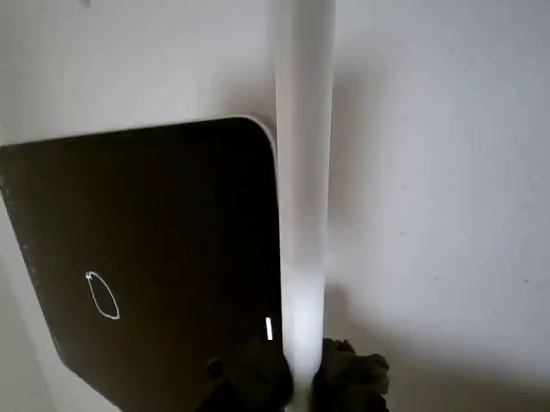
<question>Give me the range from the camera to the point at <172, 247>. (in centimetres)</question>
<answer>The point at <172, 247> sits about 13.4 centimetres away.</answer>
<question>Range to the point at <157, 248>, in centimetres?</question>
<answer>Its depth is about 14.1 centimetres.</answer>
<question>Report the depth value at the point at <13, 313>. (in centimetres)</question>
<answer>It's about 37.1 centimetres away.</answer>
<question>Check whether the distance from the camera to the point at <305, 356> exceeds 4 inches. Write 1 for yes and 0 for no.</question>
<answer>0</answer>
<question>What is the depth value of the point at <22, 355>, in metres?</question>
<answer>Estimated at 0.384 metres.</answer>
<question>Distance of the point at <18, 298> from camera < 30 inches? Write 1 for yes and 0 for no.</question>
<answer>1</answer>
